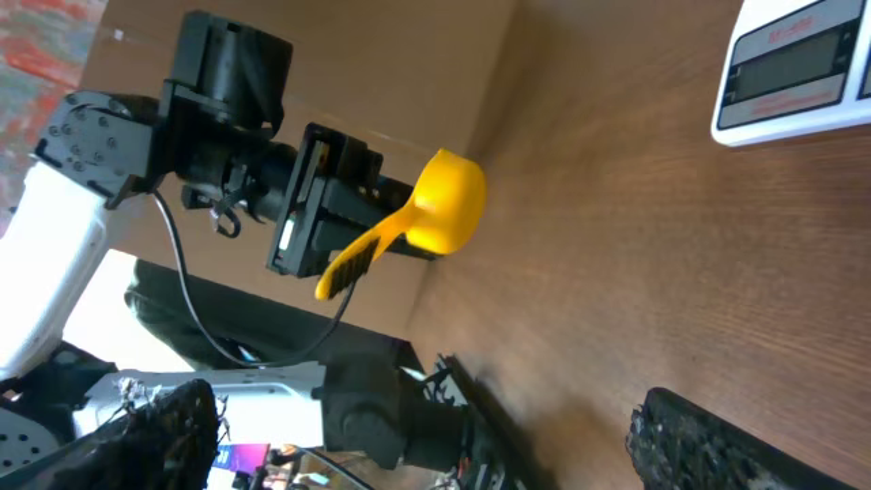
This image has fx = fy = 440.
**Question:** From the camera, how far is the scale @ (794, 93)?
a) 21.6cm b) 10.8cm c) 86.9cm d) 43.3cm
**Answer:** a

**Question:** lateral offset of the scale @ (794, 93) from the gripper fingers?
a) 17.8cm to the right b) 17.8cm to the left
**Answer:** a

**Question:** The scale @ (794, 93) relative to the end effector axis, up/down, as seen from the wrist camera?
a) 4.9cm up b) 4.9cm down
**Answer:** a

